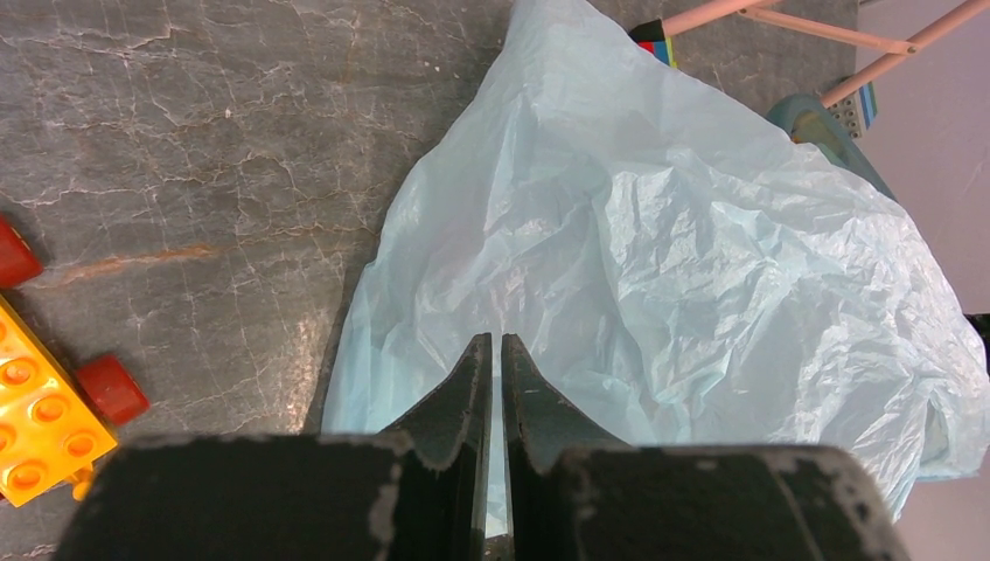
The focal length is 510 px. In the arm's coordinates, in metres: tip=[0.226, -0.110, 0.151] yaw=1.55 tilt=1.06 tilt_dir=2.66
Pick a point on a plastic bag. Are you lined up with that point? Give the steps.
Plastic bag: at (620, 224)
Going straight down, the gripper lands at: (327, 321)
Error right in the image: about 0.075 m
Error up in the image: about 0.043 m
Image right, in the arm's axes = (cos(yaw), sin(yaw)) = (cos(1.55), sin(1.55)) = (0.021, 1.000)
Image up, in the arm's axes = (-sin(yaw), cos(yaw)) = (-1.000, 0.021)
Move = error right * image right + error up * image up = 0.075 * (0.021, 1.000) + 0.043 * (-1.000, 0.021) = (-0.041, 0.076) m
Goal = tip + move = (0.226, -0.110) + (-0.041, 0.076) = (0.185, -0.034) m
Distance to move = sqrt((-0.041)^2 + 0.076^2) = 0.086 m
Lined up (within 0.02 m)? 0.086 >= 0.02, so no
